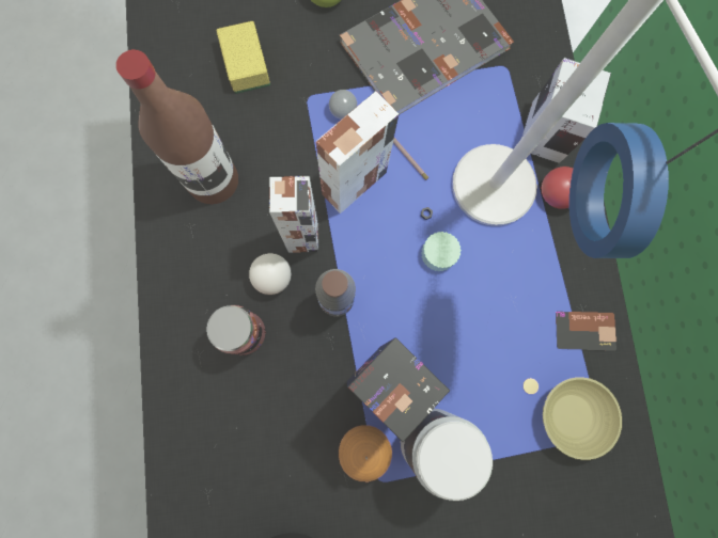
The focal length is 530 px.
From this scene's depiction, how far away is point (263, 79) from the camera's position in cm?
78.9

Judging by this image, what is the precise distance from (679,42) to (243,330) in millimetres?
885

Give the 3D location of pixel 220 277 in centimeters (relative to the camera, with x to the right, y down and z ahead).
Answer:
(-19.8, 1.2, 75.5)

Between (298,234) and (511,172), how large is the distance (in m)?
0.297

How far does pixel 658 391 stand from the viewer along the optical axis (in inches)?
42.66

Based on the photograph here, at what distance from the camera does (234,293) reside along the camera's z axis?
75.1 centimetres

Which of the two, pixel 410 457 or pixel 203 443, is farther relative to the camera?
pixel 203 443

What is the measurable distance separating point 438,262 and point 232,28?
46.2 centimetres

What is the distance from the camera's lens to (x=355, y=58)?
2.662ft

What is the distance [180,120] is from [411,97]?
1.207ft

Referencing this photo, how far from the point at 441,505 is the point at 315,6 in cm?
77.0

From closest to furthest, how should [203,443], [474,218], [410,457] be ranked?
[410,457] → [203,443] → [474,218]

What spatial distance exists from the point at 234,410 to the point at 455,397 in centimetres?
30.5

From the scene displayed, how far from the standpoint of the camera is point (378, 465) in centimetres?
65.4

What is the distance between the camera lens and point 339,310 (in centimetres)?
66.6

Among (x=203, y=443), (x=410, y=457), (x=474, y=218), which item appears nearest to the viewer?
(x=410, y=457)

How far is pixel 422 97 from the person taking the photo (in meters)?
0.803

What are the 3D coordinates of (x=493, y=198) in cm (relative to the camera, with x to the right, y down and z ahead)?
(19.7, -10.4, 77.1)

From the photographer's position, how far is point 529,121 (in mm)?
789

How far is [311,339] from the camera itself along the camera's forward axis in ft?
2.433

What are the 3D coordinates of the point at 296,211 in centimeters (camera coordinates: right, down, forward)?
(-6.7, -6.2, 56.8)
